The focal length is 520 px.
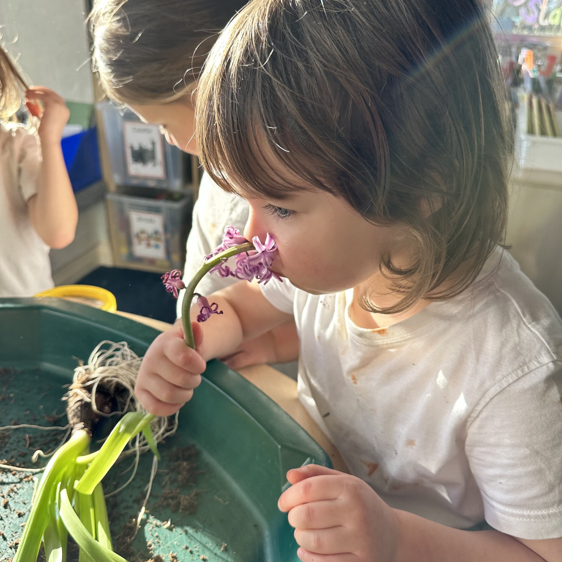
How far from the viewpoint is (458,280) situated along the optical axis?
0.47 meters

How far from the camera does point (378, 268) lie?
0.46 meters

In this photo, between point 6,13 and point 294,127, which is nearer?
point 294,127

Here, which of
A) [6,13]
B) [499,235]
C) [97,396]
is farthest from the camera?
[6,13]

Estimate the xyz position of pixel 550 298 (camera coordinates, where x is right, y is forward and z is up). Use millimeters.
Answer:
(660, 1282, -44)

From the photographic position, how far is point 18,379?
0.62 meters

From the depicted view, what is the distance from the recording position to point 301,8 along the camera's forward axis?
35 centimetres

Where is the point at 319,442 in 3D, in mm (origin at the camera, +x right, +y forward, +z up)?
(42, 570, -176)

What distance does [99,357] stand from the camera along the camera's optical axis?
24.5 inches

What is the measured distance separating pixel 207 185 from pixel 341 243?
20.5 inches

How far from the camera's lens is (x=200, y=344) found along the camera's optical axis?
1.87ft

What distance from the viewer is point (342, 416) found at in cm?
63

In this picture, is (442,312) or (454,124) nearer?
(454,124)

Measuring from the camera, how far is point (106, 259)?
194 cm

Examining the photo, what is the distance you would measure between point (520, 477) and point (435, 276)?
0.18 meters

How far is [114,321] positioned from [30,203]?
0.53 m

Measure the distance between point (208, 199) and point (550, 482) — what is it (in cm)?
63

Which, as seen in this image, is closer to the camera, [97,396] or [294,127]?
[294,127]

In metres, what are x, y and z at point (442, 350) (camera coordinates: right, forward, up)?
(0.16, 0.51, -0.07)

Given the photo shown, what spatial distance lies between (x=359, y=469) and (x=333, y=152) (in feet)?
1.31

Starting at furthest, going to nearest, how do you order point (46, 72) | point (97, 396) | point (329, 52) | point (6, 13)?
point (46, 72), point (6, 13), point (97, 396), point (329, 52)

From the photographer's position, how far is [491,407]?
1.50 feet

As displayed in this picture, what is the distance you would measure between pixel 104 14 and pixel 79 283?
124 cm
